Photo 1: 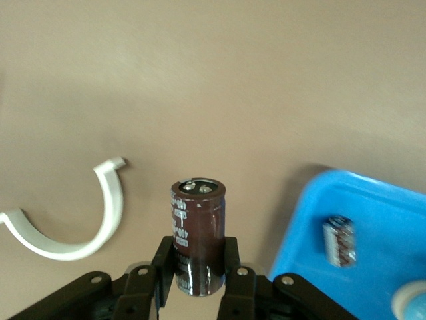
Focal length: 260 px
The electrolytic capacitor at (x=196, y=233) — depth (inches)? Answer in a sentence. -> From the lens, the electrolytic capacitor at (x=196, y=233) is about 5.2 inches away.
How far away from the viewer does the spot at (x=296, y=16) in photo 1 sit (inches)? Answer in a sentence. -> The spot at (x=296, y=16) in photo 1 is at a depth of 10.3 inches.
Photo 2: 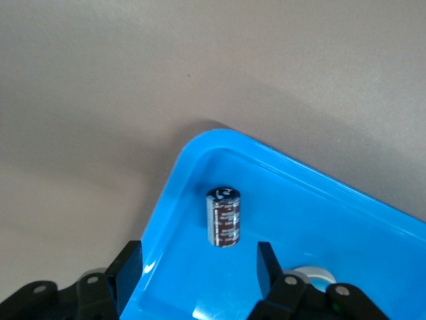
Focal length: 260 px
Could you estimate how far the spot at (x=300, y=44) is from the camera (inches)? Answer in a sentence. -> In camera coordinates, the spot at (x=300, y=44) has a depth of 7.9 inches.
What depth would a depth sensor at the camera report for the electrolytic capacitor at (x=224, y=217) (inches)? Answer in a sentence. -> Relative to the camera, the electrolytic capacitor at (x=224, y=217) sits at a depth of 8.5 inches.
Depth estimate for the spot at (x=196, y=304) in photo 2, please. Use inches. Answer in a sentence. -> The spot at (x=196, y=304) in photo 2 has a depth from the camera of 11.4 inches.
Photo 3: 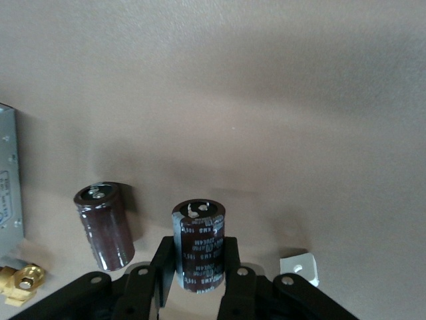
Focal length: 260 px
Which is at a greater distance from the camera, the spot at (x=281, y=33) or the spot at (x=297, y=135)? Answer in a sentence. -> As for the spot at (x=281, y=33) and the spot at (x=297, y=135), the farther away is the spot at (x=297, y=135).
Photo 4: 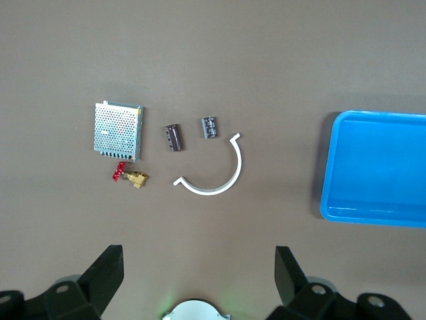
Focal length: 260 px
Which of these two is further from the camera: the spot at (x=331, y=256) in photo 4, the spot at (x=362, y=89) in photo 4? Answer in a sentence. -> Comparing the spot at (x=331, y=256) in photo 4 with the spot at (x=362, y=89) in photo 4, the object at greater depth is the spot at (x=331, y=256) in photo 4.
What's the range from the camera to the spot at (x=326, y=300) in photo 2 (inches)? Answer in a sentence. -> From where the picture was taken, the spot at (x=326, y=300) in photo 2 is about 4.0 inches away.
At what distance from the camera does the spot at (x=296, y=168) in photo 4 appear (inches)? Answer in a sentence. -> The distance between the camera and the spot at (x=296, y=168) in photo 4 comes out to 24.7 inches.
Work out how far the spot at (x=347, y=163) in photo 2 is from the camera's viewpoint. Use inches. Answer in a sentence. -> The z-distance from the camera to the spot at (x=347, y=163) in photo 2 is 9.0 inches.
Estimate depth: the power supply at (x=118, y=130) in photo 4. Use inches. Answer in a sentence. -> The power supply at (x=118, y=130) in photo 4 sits 23.3 inches from the camera.
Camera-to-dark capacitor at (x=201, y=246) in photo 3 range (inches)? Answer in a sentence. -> The distance from the camera to the dark capacitor at (x=201, y=246) in photo 3 is 5.6 inches.
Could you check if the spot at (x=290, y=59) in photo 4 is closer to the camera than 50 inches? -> Yep
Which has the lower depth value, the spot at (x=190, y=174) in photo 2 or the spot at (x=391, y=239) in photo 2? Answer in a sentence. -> Of the two, the spot at (x=190, y=174) in photo 2 and the spot at (x=391, y=239) in photo 2, the one nearest the camera is the spot at (x=190, y=174) in photo 2.
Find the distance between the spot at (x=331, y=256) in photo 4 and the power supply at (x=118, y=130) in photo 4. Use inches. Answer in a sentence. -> The spot at (x=331, y=256) in photo 4 and the power supply at (x=118, y=130) in photo 4 sit about 24.5 inches from each other.
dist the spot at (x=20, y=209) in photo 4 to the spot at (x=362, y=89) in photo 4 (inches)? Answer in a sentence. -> Taking depth into account, the spot at (x=20, y=209) in photo 4 and the spot at (x=362, y=89) in photo 4 are 35.9 inches apart.
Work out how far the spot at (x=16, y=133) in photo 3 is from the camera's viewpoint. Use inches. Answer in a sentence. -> Judging by eye, the spot at (x=16, y=133) in photo 3 is 7.3 inches from the camera.
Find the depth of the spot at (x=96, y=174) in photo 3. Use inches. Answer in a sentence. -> The depth of the spot at (x=96, y=174) in photo 3 is 7.5 inches.
